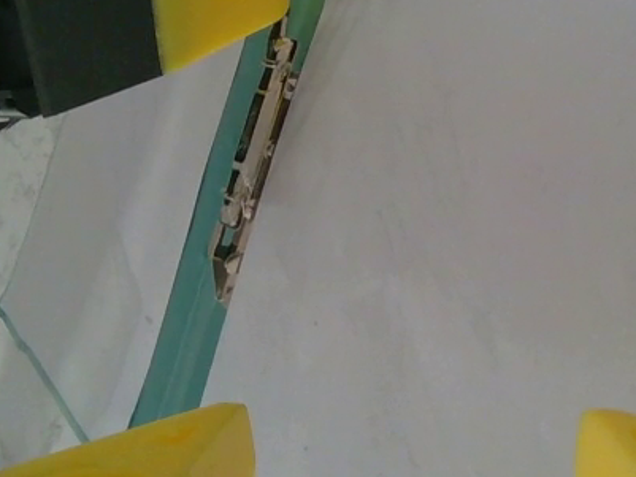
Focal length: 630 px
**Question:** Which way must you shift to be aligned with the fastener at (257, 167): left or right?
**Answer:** From what I can see, left.

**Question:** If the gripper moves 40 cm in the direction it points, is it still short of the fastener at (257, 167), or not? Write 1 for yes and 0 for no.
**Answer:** 0

